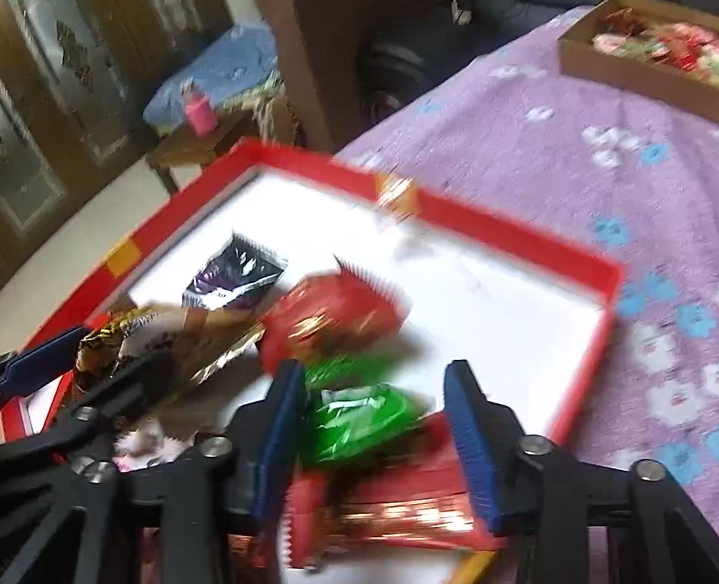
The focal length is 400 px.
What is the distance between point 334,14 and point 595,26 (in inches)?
37.24

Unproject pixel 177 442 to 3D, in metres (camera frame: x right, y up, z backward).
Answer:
(-0.080, -0.067, -0.157)

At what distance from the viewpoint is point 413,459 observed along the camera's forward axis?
118mm

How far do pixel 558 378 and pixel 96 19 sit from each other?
3.145 metres

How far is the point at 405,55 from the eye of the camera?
42.62 inches

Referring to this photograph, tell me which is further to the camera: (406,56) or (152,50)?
(152,50)

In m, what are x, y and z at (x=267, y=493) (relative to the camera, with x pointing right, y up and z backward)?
(-0.018, -0.039, -0.070)

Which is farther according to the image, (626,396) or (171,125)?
(171,125)

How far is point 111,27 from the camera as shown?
1953 mm

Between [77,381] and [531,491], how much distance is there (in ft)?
0.528

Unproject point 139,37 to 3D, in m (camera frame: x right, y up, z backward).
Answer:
(-1.603, 1.783, -2.152)

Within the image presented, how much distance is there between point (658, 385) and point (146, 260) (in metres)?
0.303

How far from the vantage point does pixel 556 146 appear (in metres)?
0.248

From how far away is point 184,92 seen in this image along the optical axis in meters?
1.054

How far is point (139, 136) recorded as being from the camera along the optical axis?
2.519m

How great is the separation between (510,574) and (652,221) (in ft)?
0.656

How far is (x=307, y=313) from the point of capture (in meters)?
0.158

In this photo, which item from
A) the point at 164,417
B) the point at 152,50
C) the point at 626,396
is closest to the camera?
the point at 626,396

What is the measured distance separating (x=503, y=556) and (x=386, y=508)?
0.052m

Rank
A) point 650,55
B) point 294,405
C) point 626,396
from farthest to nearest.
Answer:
point 650,55, point 626,396, point 294,405

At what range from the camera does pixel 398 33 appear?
115.1 cm

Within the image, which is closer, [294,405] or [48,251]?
[294,405]

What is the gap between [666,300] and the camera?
0.518 feet
